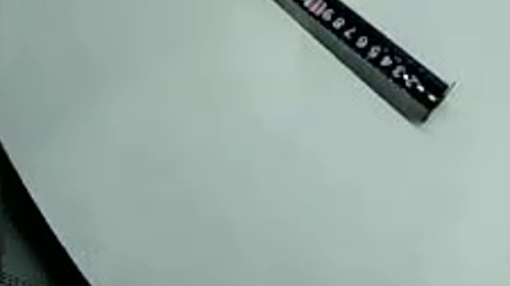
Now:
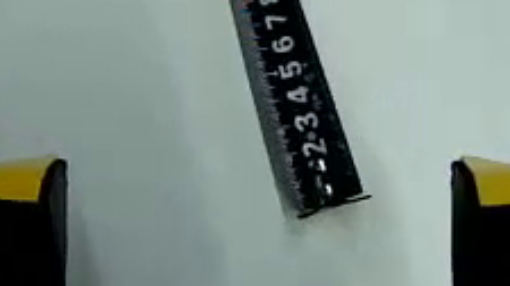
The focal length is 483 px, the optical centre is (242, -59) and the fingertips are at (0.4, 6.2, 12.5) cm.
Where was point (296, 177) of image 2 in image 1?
[412, 97]
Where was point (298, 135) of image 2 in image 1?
[398, 79]
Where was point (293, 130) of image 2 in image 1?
[395, 78]
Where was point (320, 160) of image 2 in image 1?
[417, 85]
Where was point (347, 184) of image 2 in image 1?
[439, 88]
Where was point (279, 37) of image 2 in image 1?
[357, 39]
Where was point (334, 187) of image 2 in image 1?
[433, 94]
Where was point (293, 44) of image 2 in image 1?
[368, 38]
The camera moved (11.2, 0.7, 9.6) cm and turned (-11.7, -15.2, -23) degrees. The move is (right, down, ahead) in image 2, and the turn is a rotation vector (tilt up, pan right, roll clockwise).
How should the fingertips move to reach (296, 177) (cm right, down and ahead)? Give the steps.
Match in image 1: (412, 97)
Lens distortion: significant, but it mostly cancels in the depth
Corrected for the turn = (412, 97) rotated by (11.7, 15.2, 23) degrees = (491, 90)
Disparity in x = 491 − 296 = 195 px
Pixels from centre = 491 − 242 = 249 px
Depth = (focal length × move right − pixels from centre × move ahead) / disparity = (483 × 11.2 − 249 × 9.6) / 195 = (5409.6 − 2390.4) / 195 = 3019.2 / 195 = 15.5 cm
Right of the camera ≈ 1.9 cm
Down from the camera ≈ 8.3 cm
Offset = (right, down, depth) − fingertips = (1.9, 8.3, 15.5) − (0.4, 6.2, 12.5) = (1.5, 2.1, 3.0) cm
Would closing now pinch that exact spot? no
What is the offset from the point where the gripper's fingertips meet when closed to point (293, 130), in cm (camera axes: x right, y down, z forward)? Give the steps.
Match in image 1: (395, 78)
Lens distortion: significant, but it mostly cancels in the depth
Corrected for the turn = (395, 78) rotated by (11.7, 15.2, 23) degrees = (483, 65)
Disparity in x = 483 − 293 = 190 px
Pixels from centre = 483 − 242 = 241 px
Depth = (focal length × move right − pixels from centre × move ahead) / disparity = (483 × 11.2 − 241 × 9.6) / 190 = (5409.6 − 2313.6) / 190 = 3096 / 190 = 16.3 cm
Right of the camera ≈ 1.8 cm
Down from the camera ≈ 6.8 cm
Offset = (right, down, depth) − fingertips = (1.8, 6.8, 16.3) − (0.4, 6.2, 12.5) = (1.4, 0.6, 3.8) cm
Would closing now pinch that exact spot? no
